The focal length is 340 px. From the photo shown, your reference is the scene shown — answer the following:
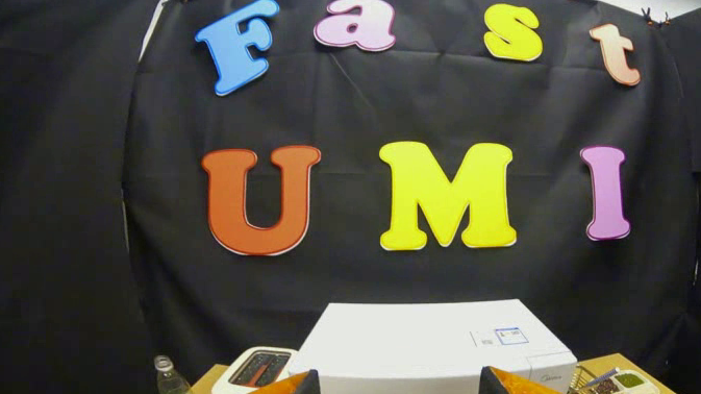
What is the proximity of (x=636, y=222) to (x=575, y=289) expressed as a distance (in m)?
0.300

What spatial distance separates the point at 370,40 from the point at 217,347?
1.020m

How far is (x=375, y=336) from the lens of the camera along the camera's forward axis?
1.551ft

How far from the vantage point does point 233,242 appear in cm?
77.7

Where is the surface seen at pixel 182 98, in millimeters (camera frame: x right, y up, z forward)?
(-476, 315, 811)

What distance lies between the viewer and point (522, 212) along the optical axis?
2.480 feet

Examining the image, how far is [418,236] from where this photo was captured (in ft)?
2.530

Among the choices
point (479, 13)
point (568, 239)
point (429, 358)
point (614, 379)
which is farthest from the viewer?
point (479, 13)

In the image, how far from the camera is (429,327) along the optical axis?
48.5 centimetres

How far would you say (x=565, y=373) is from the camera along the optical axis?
30.8 centimetres

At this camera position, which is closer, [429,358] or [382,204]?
[429,358]

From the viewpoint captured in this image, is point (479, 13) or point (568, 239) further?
point (479, 13)

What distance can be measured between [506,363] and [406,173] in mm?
540

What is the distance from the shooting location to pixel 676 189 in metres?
0.658

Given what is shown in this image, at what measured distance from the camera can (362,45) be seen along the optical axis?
0.814 metres

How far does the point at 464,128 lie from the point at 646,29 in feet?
3.218

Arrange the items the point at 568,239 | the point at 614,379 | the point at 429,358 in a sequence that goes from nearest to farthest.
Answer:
the point at 429,358 < the point at 614,379 < the point at 568,239

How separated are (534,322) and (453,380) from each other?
20.9cm

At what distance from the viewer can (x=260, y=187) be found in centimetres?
79.0

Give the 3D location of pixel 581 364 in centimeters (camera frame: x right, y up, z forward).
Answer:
(57.7, -48.3, 59.6)

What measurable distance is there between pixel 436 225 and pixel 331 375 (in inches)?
19.60

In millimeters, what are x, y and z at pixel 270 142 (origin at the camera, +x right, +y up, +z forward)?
(-201, 154, 801)
